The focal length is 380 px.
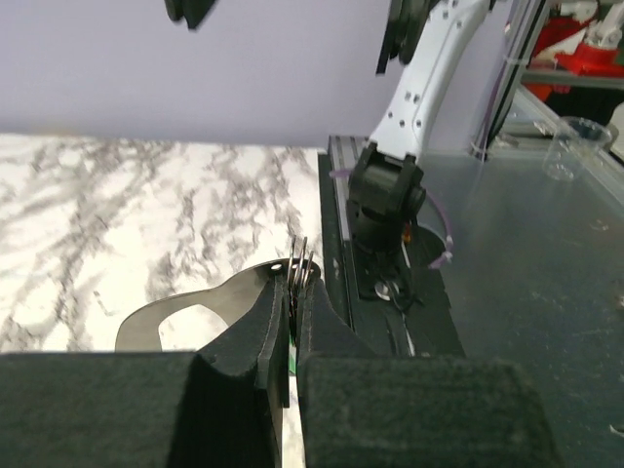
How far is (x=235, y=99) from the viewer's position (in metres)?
0.702

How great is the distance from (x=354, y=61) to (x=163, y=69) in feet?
1.096

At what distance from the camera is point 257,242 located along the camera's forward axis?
53.7 centimetres

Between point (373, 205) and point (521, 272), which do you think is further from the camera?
point (521, 272)

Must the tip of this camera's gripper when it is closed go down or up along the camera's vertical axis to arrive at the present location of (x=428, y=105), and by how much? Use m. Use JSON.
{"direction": "up", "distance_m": 0.164}

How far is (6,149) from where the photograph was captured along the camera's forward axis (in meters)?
0.665

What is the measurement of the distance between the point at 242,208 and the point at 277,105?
240 millimetres

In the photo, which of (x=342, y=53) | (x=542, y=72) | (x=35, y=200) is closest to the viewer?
(x=35, y=200)

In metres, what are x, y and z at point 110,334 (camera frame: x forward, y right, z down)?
(0.413, -0.223, 0.105)

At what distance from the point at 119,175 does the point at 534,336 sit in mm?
654

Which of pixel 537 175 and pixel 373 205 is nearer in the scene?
pixel 373 205

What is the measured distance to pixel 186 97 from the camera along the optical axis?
2.285ft

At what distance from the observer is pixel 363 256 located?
523 millimetres

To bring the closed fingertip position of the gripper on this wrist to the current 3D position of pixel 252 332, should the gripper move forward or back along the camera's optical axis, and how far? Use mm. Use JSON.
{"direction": "back", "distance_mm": 59}

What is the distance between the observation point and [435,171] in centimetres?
70.9

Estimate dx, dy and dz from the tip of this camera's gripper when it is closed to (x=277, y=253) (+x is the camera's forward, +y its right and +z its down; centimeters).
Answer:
(37.4, -4.5, 0.2)

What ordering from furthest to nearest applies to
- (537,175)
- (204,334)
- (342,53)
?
1. (537,175)
2. (342,53)
3. (204,334)

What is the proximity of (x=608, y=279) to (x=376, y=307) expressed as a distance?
0.343 meters

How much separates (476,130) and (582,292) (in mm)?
371

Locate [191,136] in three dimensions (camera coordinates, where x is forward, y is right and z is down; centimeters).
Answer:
(74.8, -24.3, -20.0)

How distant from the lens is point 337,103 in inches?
28.12

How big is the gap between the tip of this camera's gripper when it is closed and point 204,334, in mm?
310

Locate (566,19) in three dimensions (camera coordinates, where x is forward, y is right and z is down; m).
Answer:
(1.095, 0.729, -0.636)

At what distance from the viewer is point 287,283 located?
5.35 inches

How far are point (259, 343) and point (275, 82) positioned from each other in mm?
676

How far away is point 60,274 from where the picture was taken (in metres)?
0.470
